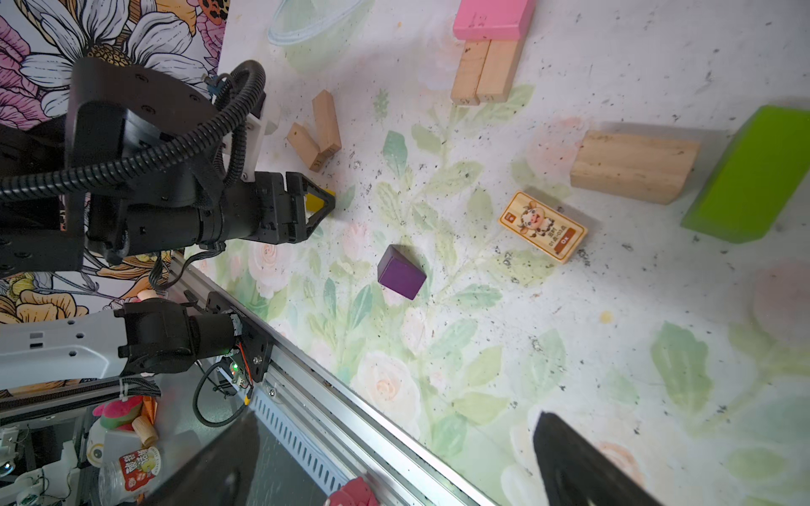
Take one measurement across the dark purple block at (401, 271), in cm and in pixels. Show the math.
Actual span ≈ 3.2 cm
Opposite edges: (392, 289), (408, 260)
Span in pixels = √((408 - 392)² + (289 - 260)²) = 33 px
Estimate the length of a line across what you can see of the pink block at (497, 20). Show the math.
Actual span ≈ 6.2 cm
Opposite edges: (455, 20), (530, 20)
Span in pixels = 530 - 455 = 75 px
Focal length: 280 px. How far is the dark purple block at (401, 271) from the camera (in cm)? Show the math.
Depth = focal length × actual span / span in pixels = 280 × 3.2 / 33 = 27.2 cm
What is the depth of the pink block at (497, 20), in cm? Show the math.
Depth = focal length × actual span / span in pixels = 280 × 6.2 / 75 = 23.1 cm
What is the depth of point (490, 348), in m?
0.250
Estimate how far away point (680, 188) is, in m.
0.166
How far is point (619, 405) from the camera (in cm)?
19.9
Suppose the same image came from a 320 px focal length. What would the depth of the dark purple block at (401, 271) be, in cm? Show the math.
Depth = focal length × actual span / span in pixels = 320 × 3.2 / 33 = 31.0 cm
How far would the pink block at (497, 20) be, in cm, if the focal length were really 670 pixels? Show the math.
Depth = focal length × actual span / span in pixels = 670 × 6.2 / 75 = 55.4 cm
